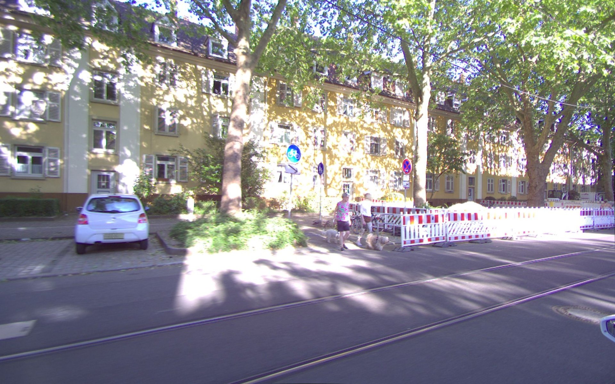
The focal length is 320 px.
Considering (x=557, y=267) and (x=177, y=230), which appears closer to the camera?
(x=557, y=267)

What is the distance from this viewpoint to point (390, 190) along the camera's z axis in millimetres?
26524

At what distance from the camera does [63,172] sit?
687 inches

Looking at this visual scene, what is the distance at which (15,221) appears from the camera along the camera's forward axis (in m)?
12.5

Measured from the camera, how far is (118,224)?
26.2 ft

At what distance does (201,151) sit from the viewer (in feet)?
70.0

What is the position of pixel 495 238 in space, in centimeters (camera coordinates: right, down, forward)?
(672, 153, 1145)

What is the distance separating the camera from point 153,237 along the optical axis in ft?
32.7

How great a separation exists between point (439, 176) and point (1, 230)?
33229 millimetres

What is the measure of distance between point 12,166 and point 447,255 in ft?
69.1

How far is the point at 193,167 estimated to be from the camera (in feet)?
60.9

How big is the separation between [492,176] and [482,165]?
2.48 metres

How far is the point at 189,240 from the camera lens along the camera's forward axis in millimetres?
8244

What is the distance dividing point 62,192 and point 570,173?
64.9m

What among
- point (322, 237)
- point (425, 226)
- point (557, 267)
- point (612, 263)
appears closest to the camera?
point (557, 267)

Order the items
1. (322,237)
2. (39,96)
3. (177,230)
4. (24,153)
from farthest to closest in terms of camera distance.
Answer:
(24,153) → (39,96) → (322,237) → (177,230)

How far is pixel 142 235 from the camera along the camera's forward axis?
831cm

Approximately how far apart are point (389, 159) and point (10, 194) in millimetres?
26154

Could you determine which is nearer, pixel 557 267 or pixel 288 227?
pixel 557 267

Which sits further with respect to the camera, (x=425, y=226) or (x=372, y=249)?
(x=425, y=226)

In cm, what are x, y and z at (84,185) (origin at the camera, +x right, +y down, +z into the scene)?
(-1280, -47, 1787)

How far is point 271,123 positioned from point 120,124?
963cm

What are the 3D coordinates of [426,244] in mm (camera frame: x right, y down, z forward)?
(3672, 1501, 9893)
